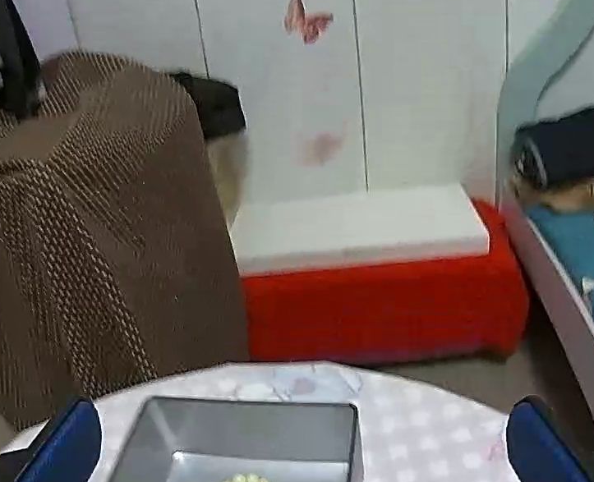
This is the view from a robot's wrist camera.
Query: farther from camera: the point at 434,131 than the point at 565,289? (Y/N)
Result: Y.
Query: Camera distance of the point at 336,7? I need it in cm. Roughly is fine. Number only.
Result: 117
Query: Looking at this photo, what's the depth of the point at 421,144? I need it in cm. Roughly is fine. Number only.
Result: 134
